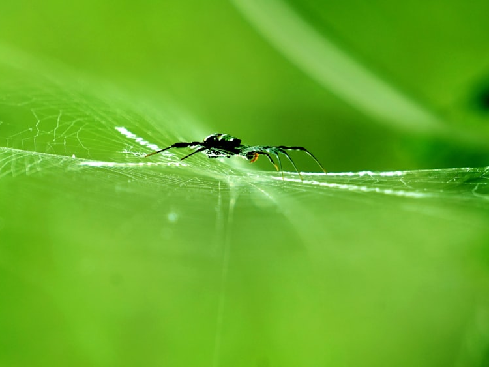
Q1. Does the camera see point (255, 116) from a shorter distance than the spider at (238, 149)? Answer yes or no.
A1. no

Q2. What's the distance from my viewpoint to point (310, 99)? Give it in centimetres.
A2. 9.8 centimetres

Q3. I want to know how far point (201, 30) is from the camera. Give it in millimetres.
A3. 105 millimetres

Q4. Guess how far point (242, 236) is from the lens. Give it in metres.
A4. 0.111 metres

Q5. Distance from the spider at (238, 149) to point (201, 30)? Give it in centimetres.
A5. 3.7 centimetres

